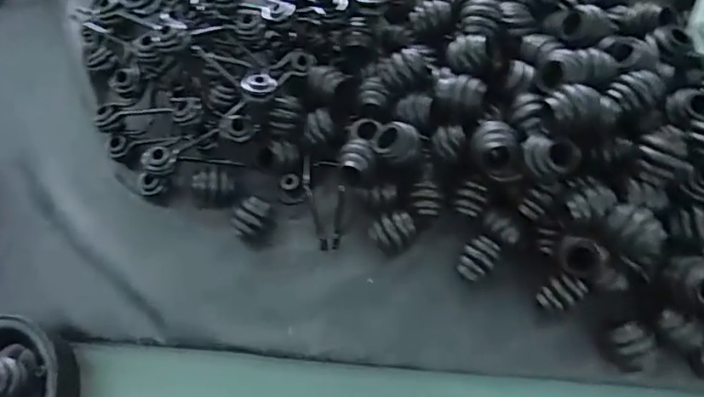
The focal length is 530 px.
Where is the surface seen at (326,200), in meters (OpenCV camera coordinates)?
(-0.032, 0.003, 0.656)

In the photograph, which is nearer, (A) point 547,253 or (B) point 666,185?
(B) point 666,185

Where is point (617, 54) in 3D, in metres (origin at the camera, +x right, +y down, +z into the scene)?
(0.298, -0.162, 0.591)

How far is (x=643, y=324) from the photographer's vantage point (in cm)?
54.9

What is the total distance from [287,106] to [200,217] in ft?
0.588

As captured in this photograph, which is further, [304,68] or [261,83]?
[304,68]

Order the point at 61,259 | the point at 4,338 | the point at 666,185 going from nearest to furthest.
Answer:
the point at 666,185 < the point at 4,338 < the point at 61,259

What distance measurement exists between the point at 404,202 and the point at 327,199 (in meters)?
0.099

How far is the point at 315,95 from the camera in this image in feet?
2.108

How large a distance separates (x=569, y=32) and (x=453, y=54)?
14.1 cm

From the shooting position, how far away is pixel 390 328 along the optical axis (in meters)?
0.614

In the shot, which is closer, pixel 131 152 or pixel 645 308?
pixel 645 308

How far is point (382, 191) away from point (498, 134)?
14.7 centimetres

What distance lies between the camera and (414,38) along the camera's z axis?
69.5 centimetres

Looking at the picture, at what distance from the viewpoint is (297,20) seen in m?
0.667

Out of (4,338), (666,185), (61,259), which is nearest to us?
(666,185)

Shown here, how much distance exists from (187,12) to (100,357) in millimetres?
435

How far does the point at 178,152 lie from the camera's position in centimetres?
61.7

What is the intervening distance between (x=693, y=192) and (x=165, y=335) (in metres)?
0.601

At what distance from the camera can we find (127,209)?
25.99 inches

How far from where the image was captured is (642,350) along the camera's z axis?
1.795 feet

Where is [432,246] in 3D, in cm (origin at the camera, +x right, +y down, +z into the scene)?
(9.6, 5.7, 63.0)

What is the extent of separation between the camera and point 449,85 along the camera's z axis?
23.03 inches
